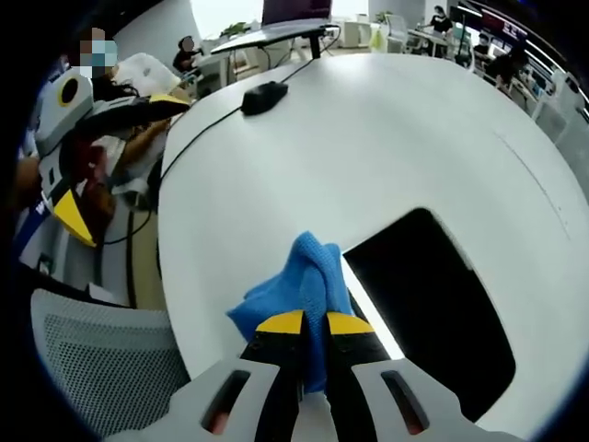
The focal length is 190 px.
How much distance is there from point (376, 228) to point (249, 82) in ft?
1.489

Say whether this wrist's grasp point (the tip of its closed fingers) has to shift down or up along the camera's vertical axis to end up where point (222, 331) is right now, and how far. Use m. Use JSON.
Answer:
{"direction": "down", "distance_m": 0.033}

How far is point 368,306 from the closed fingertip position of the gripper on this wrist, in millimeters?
34

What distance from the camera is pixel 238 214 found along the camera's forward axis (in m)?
0.184

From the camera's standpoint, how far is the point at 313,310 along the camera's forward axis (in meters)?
0.111

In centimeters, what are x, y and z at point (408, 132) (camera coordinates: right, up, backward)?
(13.6, 12.4, -21.3)

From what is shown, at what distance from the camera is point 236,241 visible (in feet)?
0.558

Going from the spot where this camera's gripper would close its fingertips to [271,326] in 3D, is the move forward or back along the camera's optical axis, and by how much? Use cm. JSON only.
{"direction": "back", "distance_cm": 4.2}

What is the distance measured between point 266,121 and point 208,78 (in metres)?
2.185

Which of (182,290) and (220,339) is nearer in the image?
(220,339)

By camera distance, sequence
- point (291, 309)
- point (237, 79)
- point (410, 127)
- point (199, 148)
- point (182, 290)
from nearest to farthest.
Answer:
point (291, 309) < point (182, 290) < point (410, 127) < point (199, 148) < point (237, 79)

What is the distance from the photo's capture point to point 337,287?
0.116 m

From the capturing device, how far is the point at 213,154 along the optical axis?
23.8 centimetres

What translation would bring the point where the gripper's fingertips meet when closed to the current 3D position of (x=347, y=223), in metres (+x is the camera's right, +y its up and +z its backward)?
(0.024, 0.057, -0.037)

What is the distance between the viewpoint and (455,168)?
0.179 m

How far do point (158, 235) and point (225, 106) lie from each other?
0.282 metres

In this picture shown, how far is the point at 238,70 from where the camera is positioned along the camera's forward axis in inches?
97.19

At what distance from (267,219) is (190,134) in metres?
0.261

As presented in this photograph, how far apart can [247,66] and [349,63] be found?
3.441m

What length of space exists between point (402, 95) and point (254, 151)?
0.285m

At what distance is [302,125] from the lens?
0.238 meters

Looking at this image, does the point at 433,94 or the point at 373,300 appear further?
the point at 433,94

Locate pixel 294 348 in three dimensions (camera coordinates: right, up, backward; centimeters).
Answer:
(-0.5, -5.1, -6.8)

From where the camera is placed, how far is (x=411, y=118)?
228 millimetres

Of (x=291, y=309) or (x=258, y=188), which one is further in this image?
(x=258, y=188)

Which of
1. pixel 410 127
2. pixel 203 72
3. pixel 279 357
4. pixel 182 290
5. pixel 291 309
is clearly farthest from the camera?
pixel 203 72

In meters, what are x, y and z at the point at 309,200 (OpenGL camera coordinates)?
(0.003, 0.023, -0.180)
